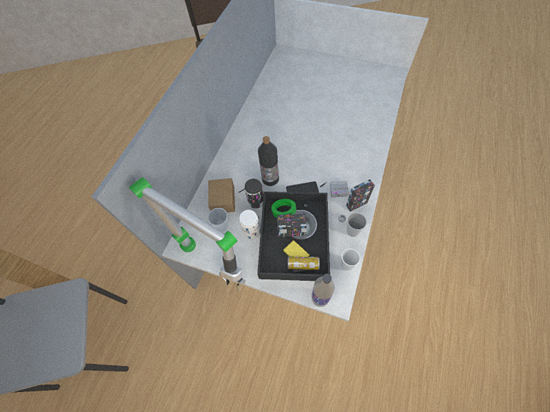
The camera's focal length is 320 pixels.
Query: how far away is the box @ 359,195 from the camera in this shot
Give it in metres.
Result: 1.40
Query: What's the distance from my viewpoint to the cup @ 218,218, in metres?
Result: 1.51
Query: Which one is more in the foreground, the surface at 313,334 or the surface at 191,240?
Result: surface at 191,240
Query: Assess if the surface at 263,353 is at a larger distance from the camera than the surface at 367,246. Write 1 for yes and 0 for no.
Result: 0
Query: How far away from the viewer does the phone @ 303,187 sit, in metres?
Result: 1.58
